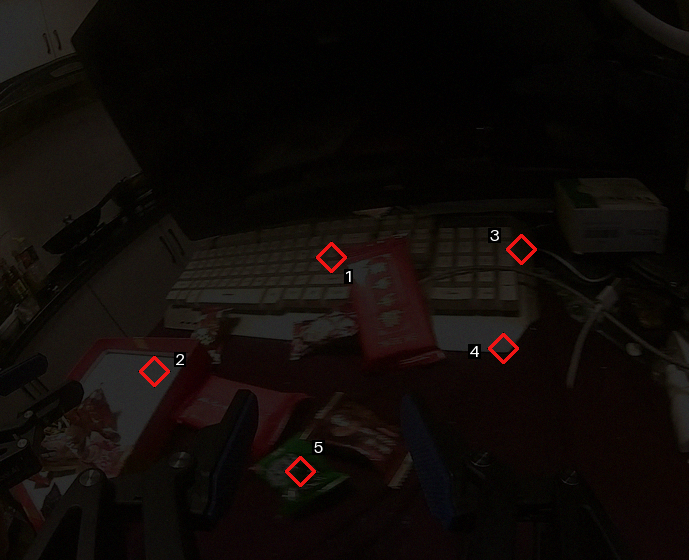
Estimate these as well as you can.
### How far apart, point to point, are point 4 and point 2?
34.9 centimetres

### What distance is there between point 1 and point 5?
21.7 centimetres

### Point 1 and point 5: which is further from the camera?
point 1

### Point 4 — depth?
21.7 centimetres

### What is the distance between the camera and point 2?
30.6 centimetres

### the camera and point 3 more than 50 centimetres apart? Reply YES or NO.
NO

